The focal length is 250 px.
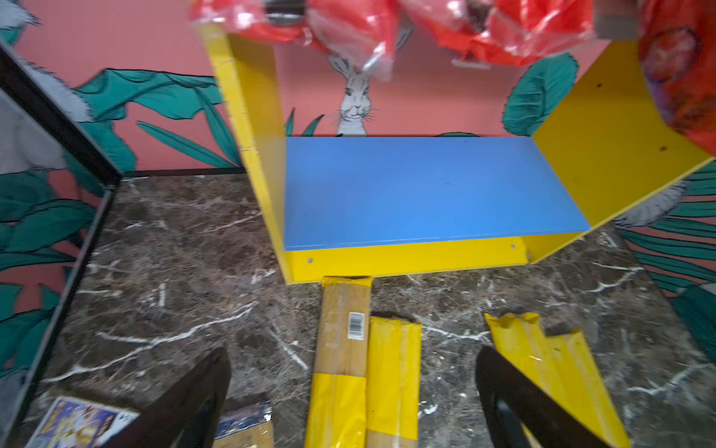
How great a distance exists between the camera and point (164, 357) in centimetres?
37.7

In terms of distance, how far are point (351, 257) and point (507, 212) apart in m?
0.276

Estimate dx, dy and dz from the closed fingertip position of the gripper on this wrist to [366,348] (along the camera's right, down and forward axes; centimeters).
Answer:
(2.3, 14.1, 29.5)

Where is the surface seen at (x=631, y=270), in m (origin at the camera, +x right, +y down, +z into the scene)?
(0.608, 0.109, 0.543)

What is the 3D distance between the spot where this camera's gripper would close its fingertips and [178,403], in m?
0.055

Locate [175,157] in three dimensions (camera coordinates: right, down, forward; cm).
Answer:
(-38.8, -12.2, 55.3)

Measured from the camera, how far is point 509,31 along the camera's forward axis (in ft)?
0.347

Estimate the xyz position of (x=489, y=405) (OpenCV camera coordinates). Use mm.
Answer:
(48, 62, 88)

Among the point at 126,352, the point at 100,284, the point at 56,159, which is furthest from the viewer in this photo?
the point at 56,159

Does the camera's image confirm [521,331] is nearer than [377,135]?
Yes

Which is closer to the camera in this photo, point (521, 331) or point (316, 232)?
point (316, 232)

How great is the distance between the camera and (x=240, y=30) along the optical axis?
0.325 ft

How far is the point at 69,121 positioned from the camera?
1.468 ft

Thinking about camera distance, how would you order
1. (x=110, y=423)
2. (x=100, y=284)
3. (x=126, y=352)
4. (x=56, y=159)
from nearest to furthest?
(x=110, y=423)
(x=126, y=352)
(x=100, y=284)
(x=56, y=159)

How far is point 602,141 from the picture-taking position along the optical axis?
387 mm

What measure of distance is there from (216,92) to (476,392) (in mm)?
650

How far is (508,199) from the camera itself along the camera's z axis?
1.377ft

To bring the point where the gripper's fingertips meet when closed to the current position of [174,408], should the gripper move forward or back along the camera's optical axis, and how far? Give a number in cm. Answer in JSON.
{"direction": "back", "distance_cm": 2.8}

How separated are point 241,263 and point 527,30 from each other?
1.572 ft

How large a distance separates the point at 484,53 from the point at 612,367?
0.598 meters

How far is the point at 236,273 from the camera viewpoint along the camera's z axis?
0.453 metres

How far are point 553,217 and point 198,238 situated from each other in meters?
0.630

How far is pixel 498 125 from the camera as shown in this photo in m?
0.626

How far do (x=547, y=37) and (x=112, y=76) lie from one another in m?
0.584

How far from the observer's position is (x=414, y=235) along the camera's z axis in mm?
365

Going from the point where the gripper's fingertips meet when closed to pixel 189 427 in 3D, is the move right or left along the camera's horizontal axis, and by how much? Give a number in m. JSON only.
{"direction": "left", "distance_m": 0.049}

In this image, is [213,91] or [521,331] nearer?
[521,331]
